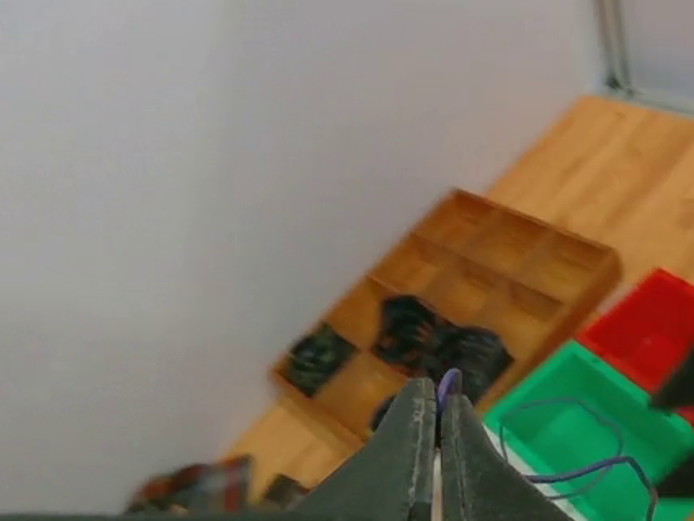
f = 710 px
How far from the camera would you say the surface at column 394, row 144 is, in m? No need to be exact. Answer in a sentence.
Seen from the camera, the surface at column 394, row 144 lies at a depth of 0.86 meters.

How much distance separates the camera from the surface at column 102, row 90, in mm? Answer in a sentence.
The distance between the lens and the surface at column 102, row 90 is 637 millimeters.

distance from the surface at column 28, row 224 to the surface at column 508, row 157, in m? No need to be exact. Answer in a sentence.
The vector from the surface at column 28, row 224 to the surface at column 508, row 157 has a length of 0.63 meters.

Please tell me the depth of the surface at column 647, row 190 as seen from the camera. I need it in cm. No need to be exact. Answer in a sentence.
The camera is separated from the surface at column 647, row 190 by 86 centimeters.

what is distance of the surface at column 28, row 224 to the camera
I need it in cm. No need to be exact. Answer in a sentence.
The surface at column 28, row 224 lies at roughly 64 centimeters from the camera.

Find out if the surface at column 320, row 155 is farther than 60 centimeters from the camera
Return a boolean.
True

